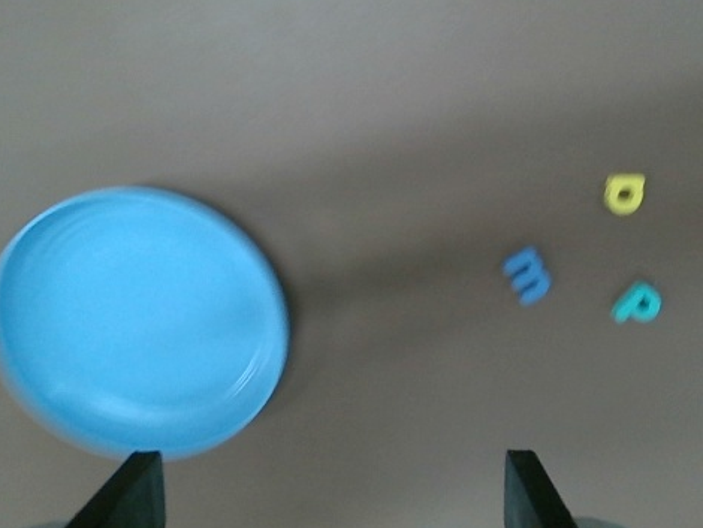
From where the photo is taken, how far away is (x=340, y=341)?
0.428 m

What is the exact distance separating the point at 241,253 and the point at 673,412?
356 millimetres

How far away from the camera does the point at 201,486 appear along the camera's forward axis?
1.526ft

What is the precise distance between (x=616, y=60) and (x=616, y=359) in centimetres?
21.9

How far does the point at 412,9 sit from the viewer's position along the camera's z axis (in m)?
0.358

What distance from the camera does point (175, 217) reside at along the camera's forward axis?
1.264 feet

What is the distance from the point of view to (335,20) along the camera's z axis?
1.179ft

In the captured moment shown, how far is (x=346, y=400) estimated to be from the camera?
0.443 m

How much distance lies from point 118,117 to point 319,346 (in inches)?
8.16

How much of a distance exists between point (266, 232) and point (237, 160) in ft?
0.172

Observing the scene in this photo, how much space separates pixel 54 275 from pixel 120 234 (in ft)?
0.183

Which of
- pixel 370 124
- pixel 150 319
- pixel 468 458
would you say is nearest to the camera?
pixel 370 124

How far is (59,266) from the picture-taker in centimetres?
40.0

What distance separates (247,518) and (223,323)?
17.4cm

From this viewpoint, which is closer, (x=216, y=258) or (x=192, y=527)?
(x=216, y=258)

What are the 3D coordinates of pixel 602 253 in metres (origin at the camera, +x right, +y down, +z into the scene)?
(0.180, -0.008, 0.410)

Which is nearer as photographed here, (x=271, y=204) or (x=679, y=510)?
(x=271, y=204)

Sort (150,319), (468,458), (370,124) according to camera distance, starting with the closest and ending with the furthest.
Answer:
1. (370,124)
2. (150,319)
3. (468,458)

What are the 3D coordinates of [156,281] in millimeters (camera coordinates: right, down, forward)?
(-134, 12, 405)

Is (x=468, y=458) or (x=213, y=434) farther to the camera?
(x=468, y=458)

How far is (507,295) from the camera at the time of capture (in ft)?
1.374

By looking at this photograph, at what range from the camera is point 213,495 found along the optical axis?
1.534ft

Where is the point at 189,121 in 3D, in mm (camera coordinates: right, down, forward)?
(-106, -93, 378)
